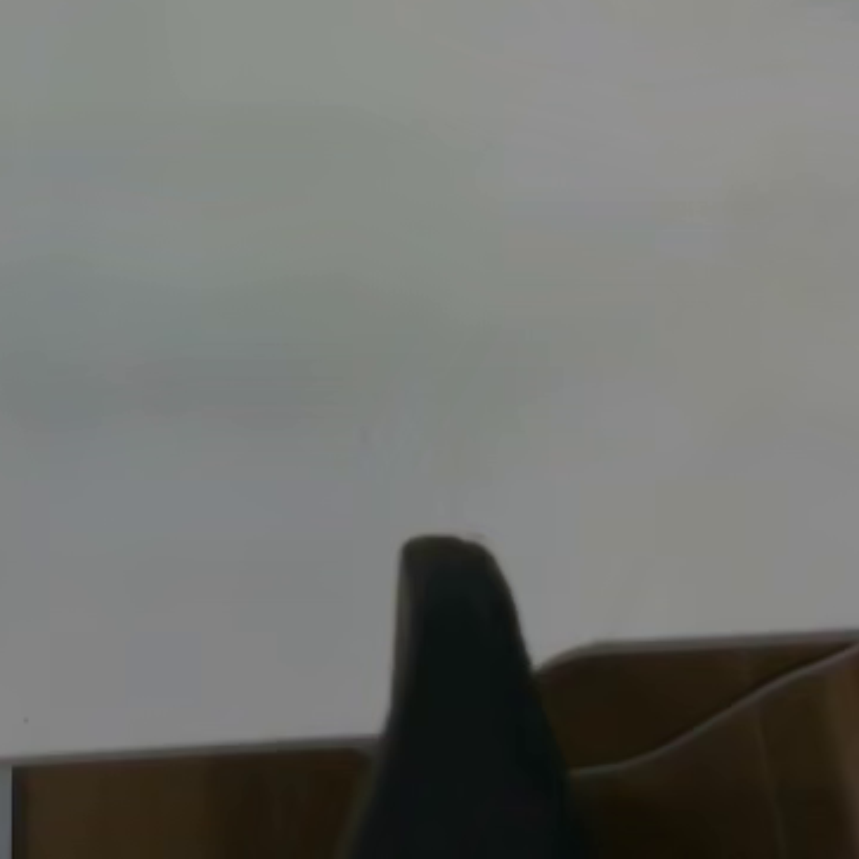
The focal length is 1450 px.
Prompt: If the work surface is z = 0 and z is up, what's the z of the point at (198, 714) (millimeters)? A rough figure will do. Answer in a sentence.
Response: It's 0 mm up.

